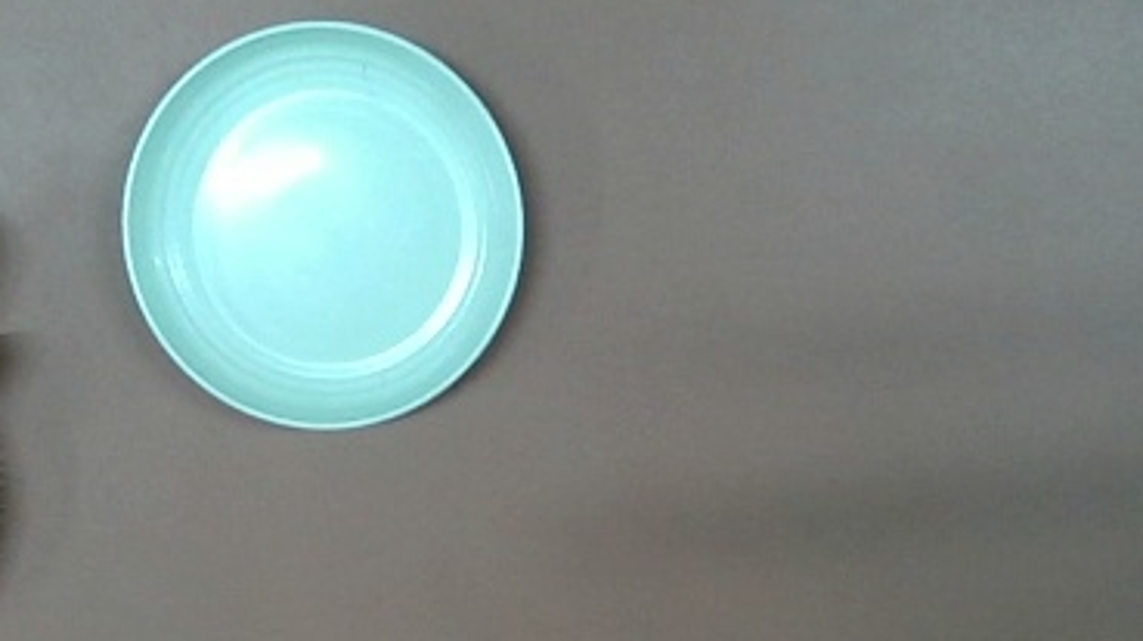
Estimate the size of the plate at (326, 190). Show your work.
Real size ≈ 19.9 cm
Edges: (323, 23), (323, 428)
Apparent size = 428 - 23 = 405 px
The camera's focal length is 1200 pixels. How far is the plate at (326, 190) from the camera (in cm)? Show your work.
Depth = focal length * real size / apparent size = 1200 * 19.9 / 405 = 59.0 cm
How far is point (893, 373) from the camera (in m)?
0.625
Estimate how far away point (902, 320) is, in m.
0.619
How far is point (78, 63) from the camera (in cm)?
60.1
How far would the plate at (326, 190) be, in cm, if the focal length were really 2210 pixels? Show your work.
Depth = focal length * real size / apparent size = 2210 * 19.9 / 405 = 108.6 cm
